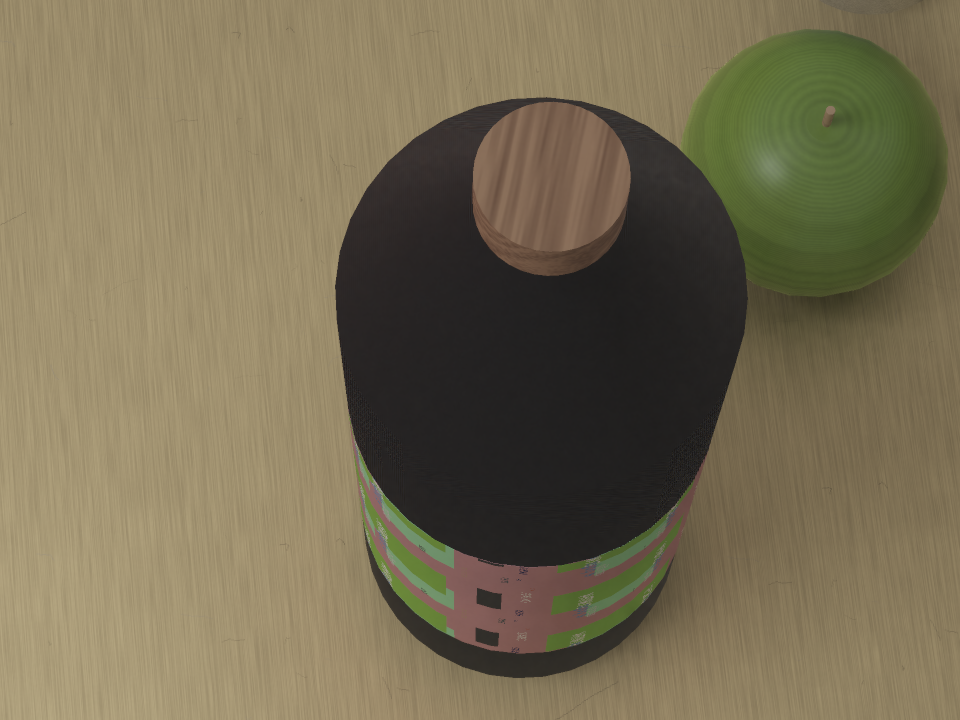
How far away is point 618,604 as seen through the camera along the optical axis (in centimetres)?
84.2

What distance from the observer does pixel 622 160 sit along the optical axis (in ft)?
2.042

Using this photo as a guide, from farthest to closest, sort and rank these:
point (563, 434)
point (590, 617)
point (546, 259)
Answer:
1. point (590, 617)
2. point (563, 434)
3. point (546, 259)

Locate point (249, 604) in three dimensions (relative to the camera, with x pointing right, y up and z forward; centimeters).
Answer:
(-6.4, -6.8, 91.5)

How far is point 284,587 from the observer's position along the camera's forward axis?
91.7cm

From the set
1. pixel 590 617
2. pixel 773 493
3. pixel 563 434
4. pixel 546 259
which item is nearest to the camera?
pixel 546 259

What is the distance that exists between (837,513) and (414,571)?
158 millimetres

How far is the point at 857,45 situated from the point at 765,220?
5.7 centimetres

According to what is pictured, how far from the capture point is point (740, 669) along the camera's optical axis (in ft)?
2.991

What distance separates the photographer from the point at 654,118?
3.128 ft

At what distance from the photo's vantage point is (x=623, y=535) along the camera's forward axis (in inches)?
29.54

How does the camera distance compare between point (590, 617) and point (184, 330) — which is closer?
point (590, 617)

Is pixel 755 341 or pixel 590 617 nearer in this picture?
pixel 590 617

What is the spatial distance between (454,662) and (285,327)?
0.108 metres

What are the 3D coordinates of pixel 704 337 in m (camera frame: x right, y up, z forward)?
(0.047, 0.005, 0.680)

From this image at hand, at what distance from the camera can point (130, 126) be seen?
952mm

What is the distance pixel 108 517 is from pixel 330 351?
7.9cm

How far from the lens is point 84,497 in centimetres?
92.3

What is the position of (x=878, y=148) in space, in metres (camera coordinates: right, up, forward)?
(0.107, 0.057, 0.881)

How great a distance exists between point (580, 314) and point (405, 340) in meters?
0.044

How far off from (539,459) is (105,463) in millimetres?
274

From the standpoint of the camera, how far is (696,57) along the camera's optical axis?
959 mm
